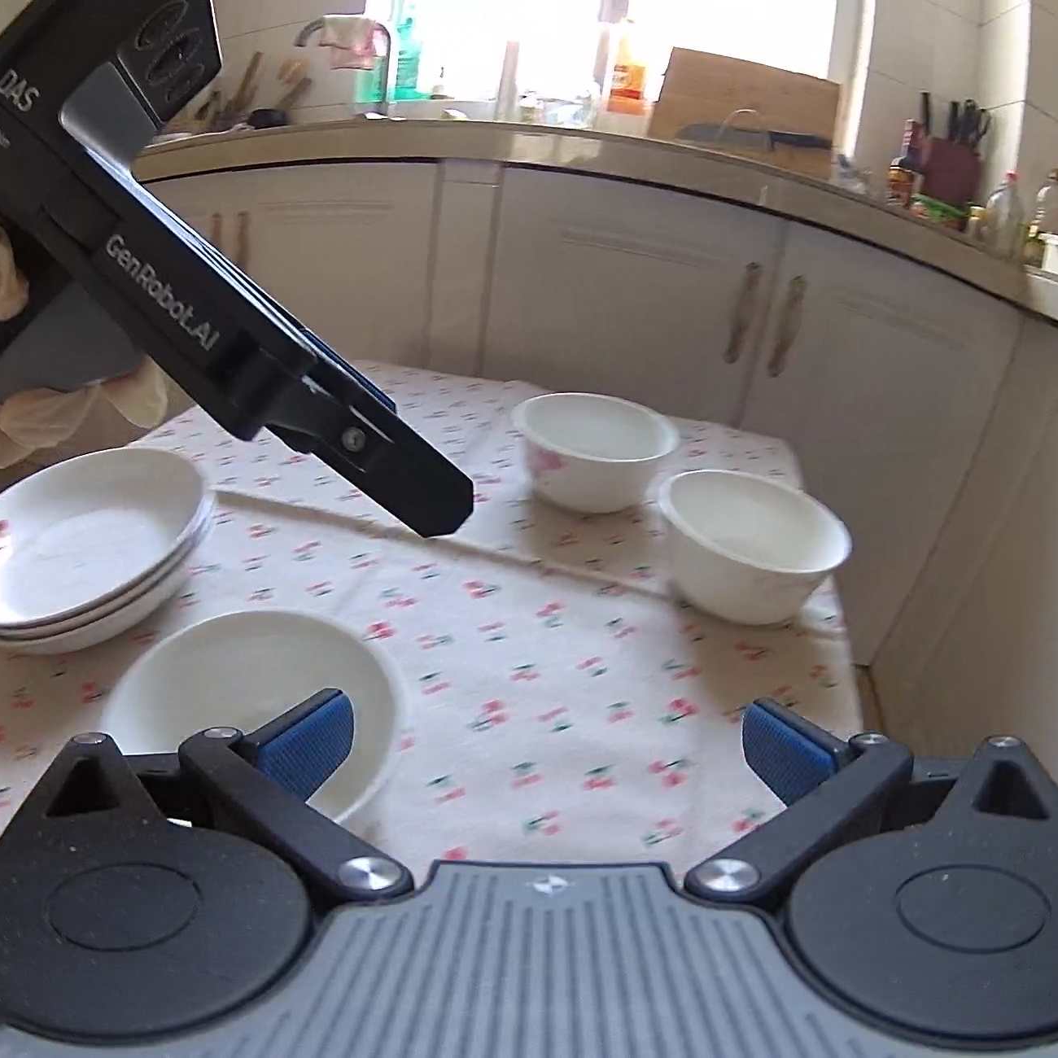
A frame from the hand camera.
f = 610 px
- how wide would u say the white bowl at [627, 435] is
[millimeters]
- Roughly 100 millimeters
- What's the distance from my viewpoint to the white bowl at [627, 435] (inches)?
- Roughly 17.3 inches
